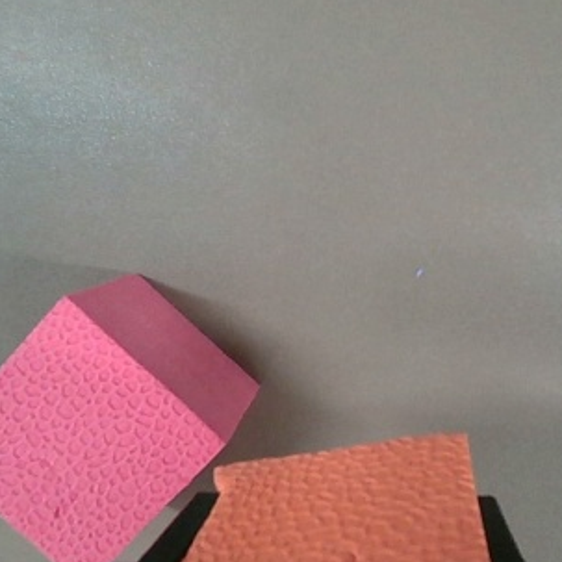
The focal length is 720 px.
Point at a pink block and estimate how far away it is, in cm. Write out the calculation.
Pixel: (115, 403)
Endpoints: (10, 520), (188, 321)
Size in pixels = sqrt((188 - 10)^2 + (520 - 321)^2) = 267 px
Actual size ≈ 7.9 cm
Distance from the camera = focal length * actual size / size in pixels = 720 * 7.9 / 267 = 21.3 cm
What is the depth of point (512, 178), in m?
0.250
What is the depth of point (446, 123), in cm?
24.8
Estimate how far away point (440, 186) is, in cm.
25.0
